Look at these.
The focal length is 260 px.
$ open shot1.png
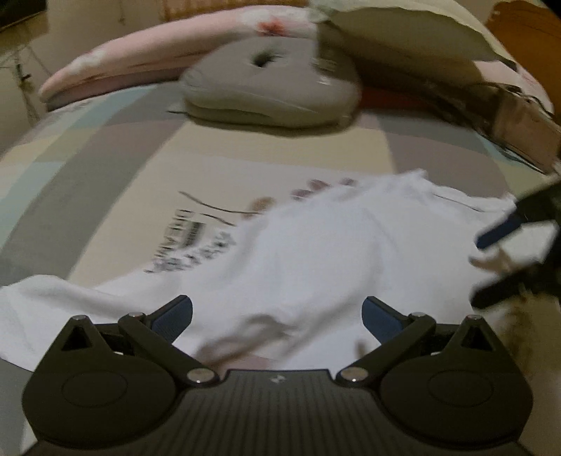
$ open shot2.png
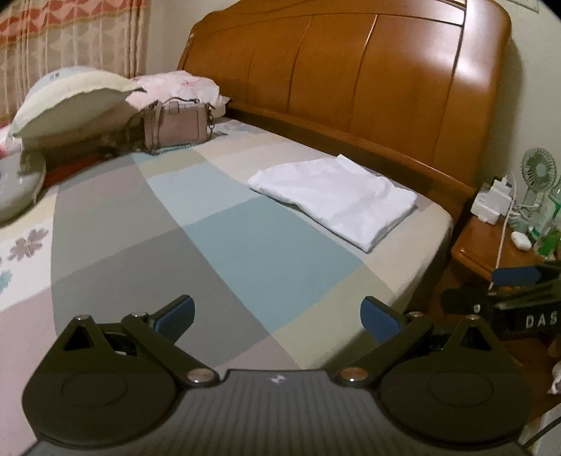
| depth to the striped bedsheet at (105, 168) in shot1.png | 34 centimetres |
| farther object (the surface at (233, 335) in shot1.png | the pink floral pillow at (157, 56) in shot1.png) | The pink floral pillow at (157, 56) in shot1.png |
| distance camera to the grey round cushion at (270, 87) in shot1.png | 35 centimetres |
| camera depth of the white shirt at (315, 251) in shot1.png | 24 centimetres |
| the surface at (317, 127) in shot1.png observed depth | 39 centimetres |
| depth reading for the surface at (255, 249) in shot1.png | 24 centimetres |
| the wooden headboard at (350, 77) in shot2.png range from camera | 61 centimetres |
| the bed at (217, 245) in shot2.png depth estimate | 32 centimetres |
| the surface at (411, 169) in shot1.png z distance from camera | 32 centimetres |
